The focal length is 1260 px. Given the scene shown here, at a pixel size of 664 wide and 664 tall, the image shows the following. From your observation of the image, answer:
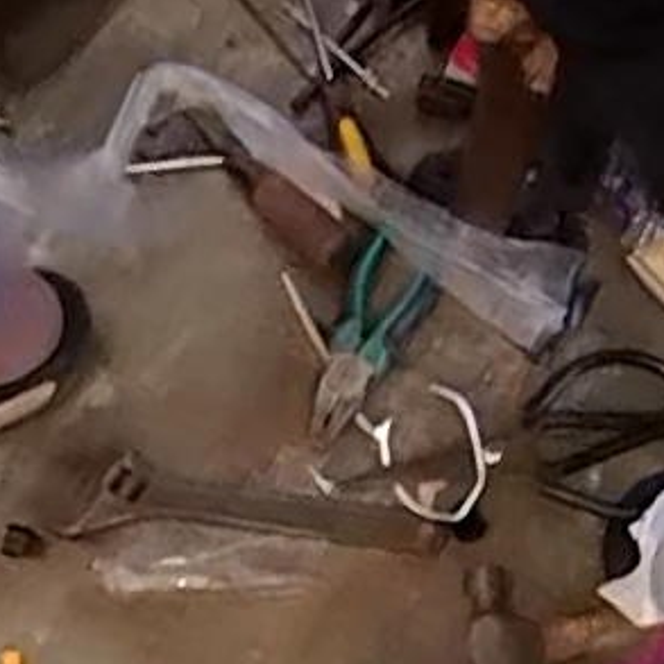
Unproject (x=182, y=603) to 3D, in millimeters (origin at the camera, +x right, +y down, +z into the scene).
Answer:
(-88, 160, 746)

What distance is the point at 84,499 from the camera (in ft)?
2.491

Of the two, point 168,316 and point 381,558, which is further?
point 168,316

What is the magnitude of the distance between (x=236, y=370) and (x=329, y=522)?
120 millimetres

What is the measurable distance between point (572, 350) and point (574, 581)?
5.87 inches

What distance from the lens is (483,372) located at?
0.803 meters

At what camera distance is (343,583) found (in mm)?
747

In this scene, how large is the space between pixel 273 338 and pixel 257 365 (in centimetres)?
2.3

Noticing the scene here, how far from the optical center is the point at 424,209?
0.825 m

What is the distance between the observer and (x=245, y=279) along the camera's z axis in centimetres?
85.3

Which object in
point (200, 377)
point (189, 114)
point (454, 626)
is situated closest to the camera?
point (454, 626)

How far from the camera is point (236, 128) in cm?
88.0

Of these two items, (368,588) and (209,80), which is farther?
(209,80)

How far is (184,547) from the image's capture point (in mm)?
748

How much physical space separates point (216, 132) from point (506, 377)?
274 millimetres

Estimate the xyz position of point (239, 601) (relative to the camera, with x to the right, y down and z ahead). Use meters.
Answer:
(-0.054, 0.158, 0.741)

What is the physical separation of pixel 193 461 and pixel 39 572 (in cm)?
11.2

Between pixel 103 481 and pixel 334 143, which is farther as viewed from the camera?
pixel 334 143

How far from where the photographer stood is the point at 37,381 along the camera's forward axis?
78.8cm

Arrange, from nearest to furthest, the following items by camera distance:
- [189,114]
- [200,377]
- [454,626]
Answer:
[454,626], [200,377], [189,114]

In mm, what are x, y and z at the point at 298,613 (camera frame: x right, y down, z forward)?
(-20, 164, 737)

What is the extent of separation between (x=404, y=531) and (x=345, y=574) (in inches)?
1.78

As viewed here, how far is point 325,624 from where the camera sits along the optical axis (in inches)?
28.89
